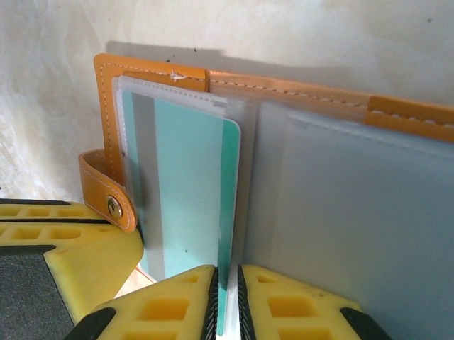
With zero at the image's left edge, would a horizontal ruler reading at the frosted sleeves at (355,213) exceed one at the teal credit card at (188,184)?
yes
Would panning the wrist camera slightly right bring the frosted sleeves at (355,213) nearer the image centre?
yes
